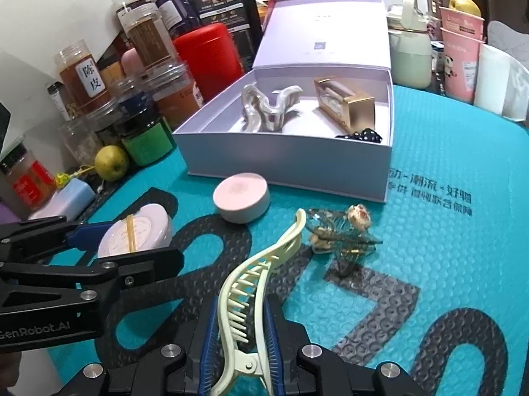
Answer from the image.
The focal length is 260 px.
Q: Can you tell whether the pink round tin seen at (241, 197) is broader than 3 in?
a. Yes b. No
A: b. No
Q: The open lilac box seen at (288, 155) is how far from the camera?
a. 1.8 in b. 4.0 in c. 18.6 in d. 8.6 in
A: d. 8.6 in
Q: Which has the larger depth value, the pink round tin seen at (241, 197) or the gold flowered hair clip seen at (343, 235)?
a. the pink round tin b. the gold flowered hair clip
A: a. the pink round tin
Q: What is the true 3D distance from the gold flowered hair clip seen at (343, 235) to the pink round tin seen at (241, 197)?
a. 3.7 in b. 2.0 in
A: a. 3.7 in
